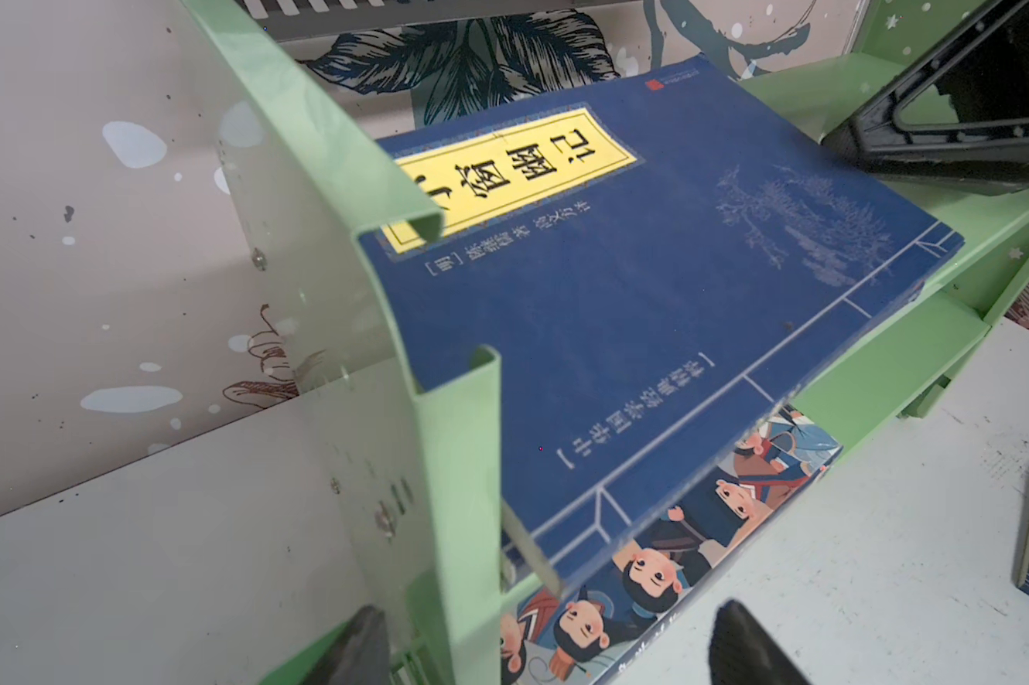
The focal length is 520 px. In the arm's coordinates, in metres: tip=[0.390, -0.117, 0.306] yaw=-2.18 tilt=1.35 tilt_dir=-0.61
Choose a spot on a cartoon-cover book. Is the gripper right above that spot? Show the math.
Cartoon-cover book: at (567, 641)
Where the gripper would land: below the picture
Error right in the picture ≈ 0.015 m
Error up in the picture ≈ 0.053 m
Picture right, in the arm's axes = (cos(yaw), sin(yaw)) = (cos(-2.18), sin(-2.18)) = (-0.572, -0.820)
Picture up, in the arm's axes = (-sin(yaw), cos(yaw)) = (0.820, -0.572)
Move = error right × picture right + error up × picture up = 0.015 × (-0.572, -0.820) + 0.053 × (0.820, -0.572) = (0.035, -0.043) m
Goal = tip + move = (0.390, -0.117) + (0.035, -0.043) = (0.425, -0.160) m
Distance to move = √(0.035² + (-0.043)²) = 0.055 m
Lined up (within 0.02 m)? 0.055 ≥ 0.02, so no
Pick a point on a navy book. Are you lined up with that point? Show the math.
Navy book: at (670, 257)
Where the gripper would land: below the picture
Error right in the picture ≈ 0.037 m
Error up in the picture ≈ 0.090 m
Picture right, in the arm's axes = (cos(yaw), sin(yaw)) = (cos(-2.18), sin(-2.18)) = (-0.572, -0.820)
Picture up, in the arm's axes = (-sin(yaw), cos(yaw)) = (0.820, -0.572)
Move = error right × picture right + error up × picture up = 0.037 × (-0.572, -0.820) + 0.090 × (0.820, -0.572) = (0.053, -0.082) m
Goal = tip + move = (0.390, -0.117) + (0.053, -0.082) = (0.443, -0.199) m
Distance to move = √(0.053² + (-0.082)²) = 0.098 m
Lined up (within 0.02 m)? 0.098 ≥ 0.02, so no
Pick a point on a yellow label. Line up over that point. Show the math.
Yellow label: at (490, 174)
Where the gripper would land: below the picture
Error right in the picture ≈ -0.017 m
Error up in the picture ≈ 0.117 m
Picture right, in the arm's axes = (cos(yaw), sin(yaw)) = (cos(-2.18), sin(-2.18)) = (-0.572, -0.820)
Picture up, in the arm's axes = (-sin(yaw), cos(yaw)) = (0.820, -0.572)
Move = error right × picture right + error up × picture up = -0.017 × (-0.572, -0.820) + 0.117 × (0.820, -0.572) = (0.106, -0.053) m
Goal = tip + move = (0.390, -0.117) + (0.106, -0.053) = (0.496, -0.170) m
Distance to move = √(0.106² + (-0.053)²) = 0.119 m
Lined up to begin with (within 0.02 m)? 0.119 ≥ 0.02, so no
